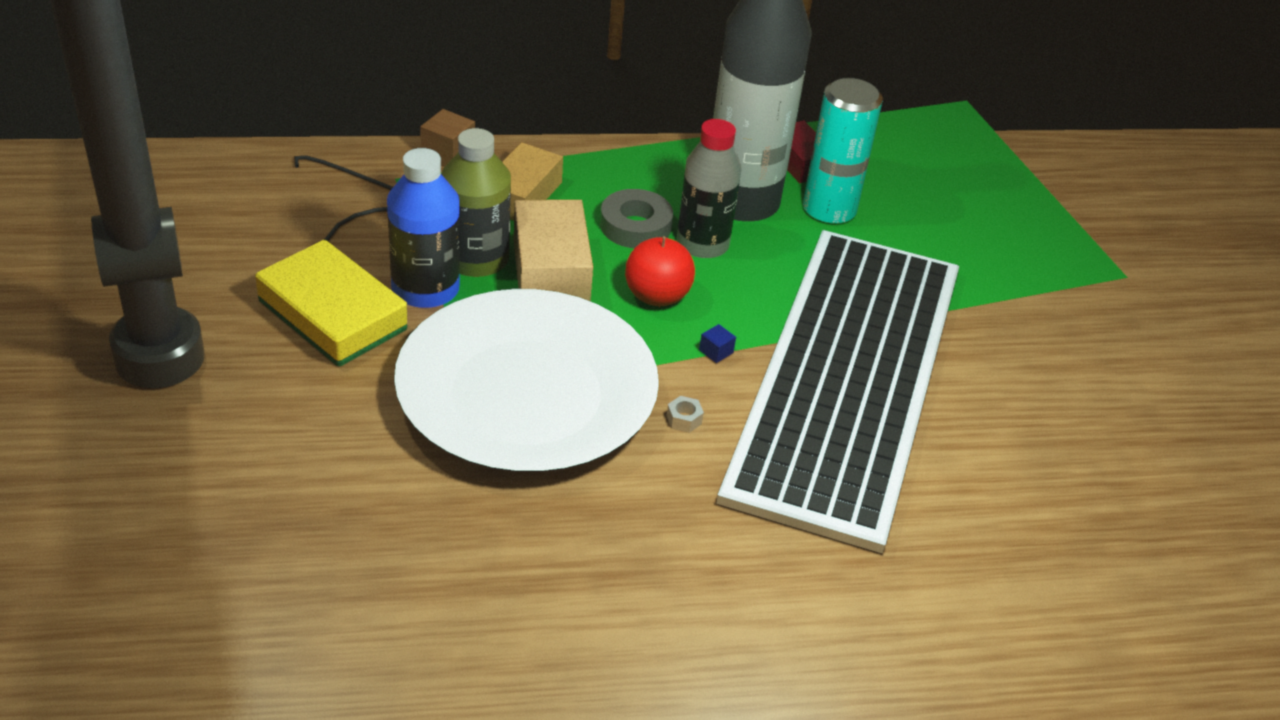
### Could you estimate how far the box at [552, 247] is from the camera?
1.24 meters.

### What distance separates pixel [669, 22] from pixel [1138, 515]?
2.25 meters.

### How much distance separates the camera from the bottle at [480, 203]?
1.22 meters.

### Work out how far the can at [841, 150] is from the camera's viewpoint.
1.31 meters.

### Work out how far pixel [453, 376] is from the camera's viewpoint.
1.17 meters.

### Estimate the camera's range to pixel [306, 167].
1.37 meters.

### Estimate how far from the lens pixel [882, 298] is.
1.27 meters.

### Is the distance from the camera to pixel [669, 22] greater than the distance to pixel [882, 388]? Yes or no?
Yes.

